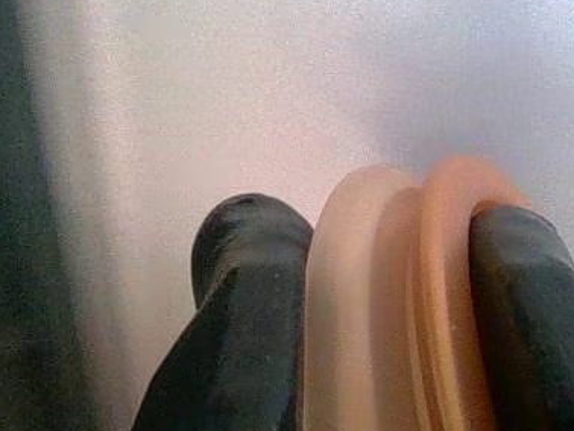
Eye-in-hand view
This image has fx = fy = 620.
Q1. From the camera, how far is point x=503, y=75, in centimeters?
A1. Point x=503, y=75 lies at roughly 31.0 centimeters from the camera.

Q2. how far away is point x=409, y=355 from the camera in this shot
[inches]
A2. Seen from the camera, point x=409, y=355 lies at a depth of 2.8 inches.

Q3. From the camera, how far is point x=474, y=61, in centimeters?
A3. From the lens, point x=474, y=61 is about 31.8 centimeters away.

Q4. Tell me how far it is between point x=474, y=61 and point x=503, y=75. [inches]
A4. The distance separating point x=474, y=61 and point x=503, y=75 is roughly 0.7 inches.

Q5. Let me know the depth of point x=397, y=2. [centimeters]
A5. The distance between the lens and point x=397, y=2 is 33.5 centimeters.

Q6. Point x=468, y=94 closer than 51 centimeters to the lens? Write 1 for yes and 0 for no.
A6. 1

